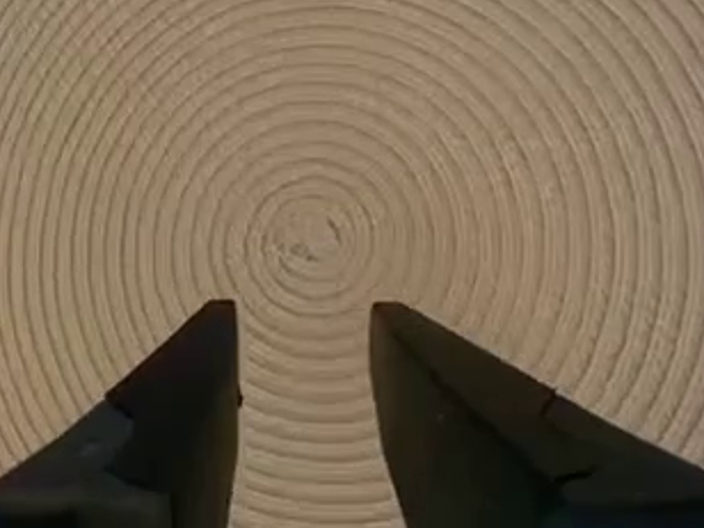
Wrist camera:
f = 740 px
Tell me the depth offset from the surface at 504,469 to the surface at 348,462. [inches]
5.4 inches
The surface at 181,476 vs the surface at 344,136, which is nearer the lens?
The surface at 181,476
Tell me: the surface at 524,117 or the surface at 654,499, which is nearer the camera?
The surface at 654,499
